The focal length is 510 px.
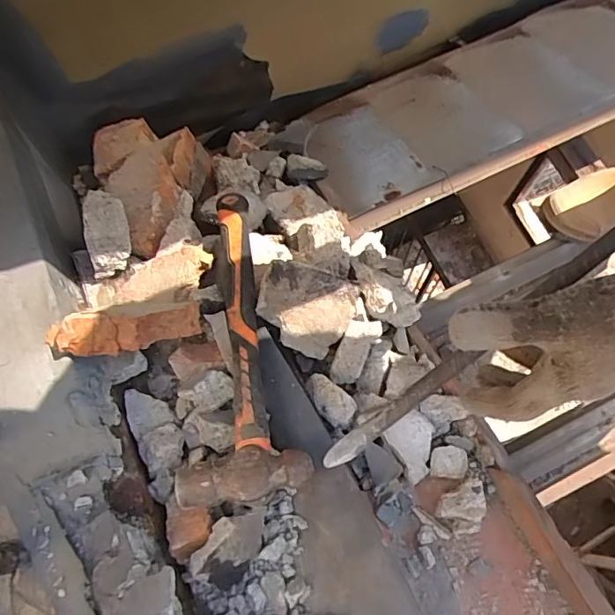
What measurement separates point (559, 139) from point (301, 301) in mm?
623

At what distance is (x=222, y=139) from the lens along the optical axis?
0.928m

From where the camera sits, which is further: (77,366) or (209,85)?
(209,85)

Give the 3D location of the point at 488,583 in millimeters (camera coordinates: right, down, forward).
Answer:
(167, 255, 474)

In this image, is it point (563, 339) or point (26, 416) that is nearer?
point (563, 339)

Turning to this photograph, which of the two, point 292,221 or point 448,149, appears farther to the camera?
point 448,149

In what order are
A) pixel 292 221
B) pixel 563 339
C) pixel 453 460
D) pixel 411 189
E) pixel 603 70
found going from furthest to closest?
pixel 603 70
pixel 411 189
pixel 292 221
pixel 453 460
pixel 563 339

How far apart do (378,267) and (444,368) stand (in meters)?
0.280

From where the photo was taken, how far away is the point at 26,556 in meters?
0.428

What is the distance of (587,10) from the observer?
1057 millimetres

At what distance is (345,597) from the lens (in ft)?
1.431

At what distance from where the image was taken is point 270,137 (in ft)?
2.939

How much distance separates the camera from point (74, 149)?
2.781 ft

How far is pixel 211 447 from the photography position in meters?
0.519

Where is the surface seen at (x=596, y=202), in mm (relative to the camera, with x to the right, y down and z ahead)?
(389, -142, 690)

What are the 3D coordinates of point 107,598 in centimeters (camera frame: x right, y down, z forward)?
(-15.9, 23.1, 40.8)

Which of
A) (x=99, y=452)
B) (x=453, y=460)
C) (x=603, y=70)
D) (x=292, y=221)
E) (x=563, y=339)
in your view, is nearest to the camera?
(x=563, y=339)

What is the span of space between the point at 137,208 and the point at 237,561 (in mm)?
415

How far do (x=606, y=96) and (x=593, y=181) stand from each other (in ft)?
0.922

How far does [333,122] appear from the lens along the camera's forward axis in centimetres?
93.0

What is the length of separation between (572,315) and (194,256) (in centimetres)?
43.2

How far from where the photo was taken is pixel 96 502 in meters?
0.444

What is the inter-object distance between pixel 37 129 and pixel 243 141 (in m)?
0.320
